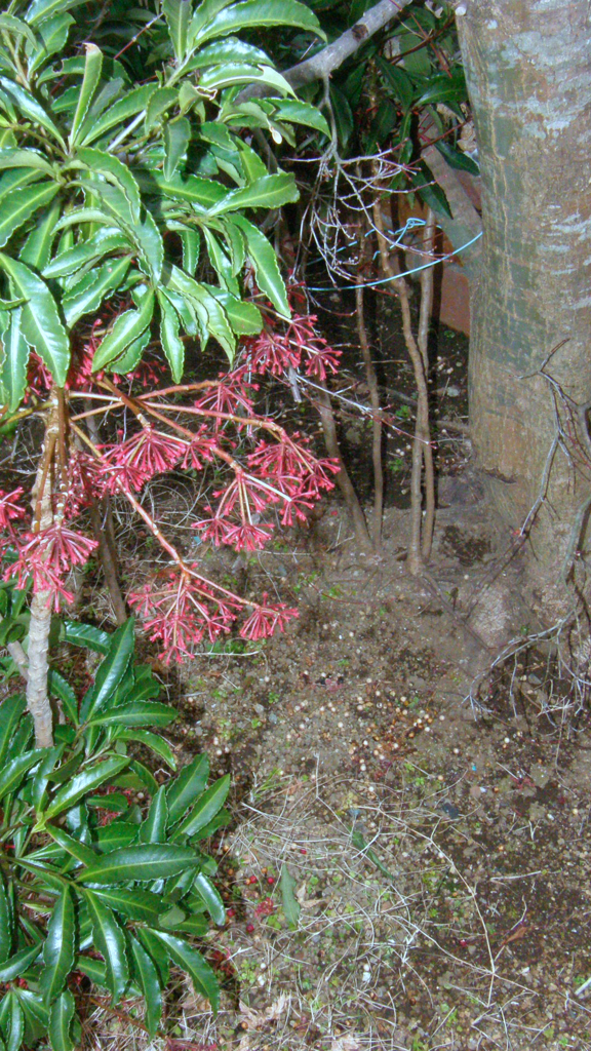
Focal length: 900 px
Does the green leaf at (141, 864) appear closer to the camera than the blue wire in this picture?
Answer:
yes
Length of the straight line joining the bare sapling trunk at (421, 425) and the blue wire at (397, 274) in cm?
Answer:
22
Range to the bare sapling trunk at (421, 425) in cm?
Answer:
131
